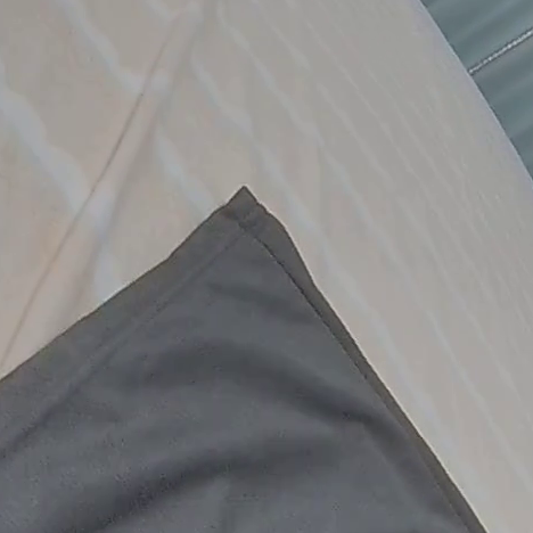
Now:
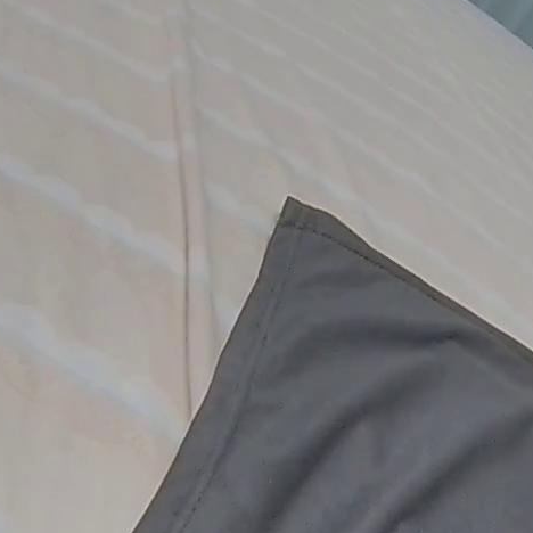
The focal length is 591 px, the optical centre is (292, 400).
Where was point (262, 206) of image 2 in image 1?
[210, 185]
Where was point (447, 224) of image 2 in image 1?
[401, 301]
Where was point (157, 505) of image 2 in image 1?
out of view
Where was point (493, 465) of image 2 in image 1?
out of view
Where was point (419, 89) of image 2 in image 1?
[423, 165]
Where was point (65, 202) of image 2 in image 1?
out of view
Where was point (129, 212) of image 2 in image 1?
[50, 117]
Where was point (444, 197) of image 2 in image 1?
[409, 274]
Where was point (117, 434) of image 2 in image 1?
out of view
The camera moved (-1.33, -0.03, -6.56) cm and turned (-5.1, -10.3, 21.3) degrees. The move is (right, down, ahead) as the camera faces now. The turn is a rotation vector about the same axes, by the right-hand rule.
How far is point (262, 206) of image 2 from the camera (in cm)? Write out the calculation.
Same point in image 1: (210, 185)
Lens distortion: too large to triangulate
Depth by eye ≈ 33.2 cm
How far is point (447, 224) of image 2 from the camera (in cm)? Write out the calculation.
Same point in image 1: (401, 301)
Lens distortion: too large to triangulate
Depth by eye ≈ 42.3 cm
